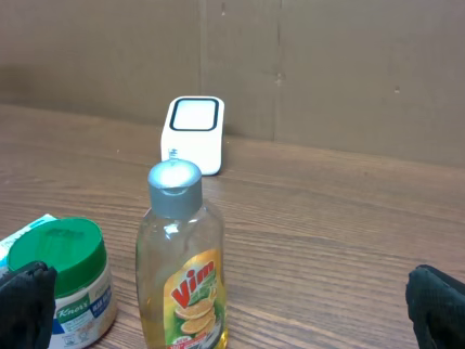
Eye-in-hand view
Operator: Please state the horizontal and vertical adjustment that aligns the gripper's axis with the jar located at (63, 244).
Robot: 134 mm left; 101 mm down
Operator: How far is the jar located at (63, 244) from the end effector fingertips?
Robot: ~217 mm
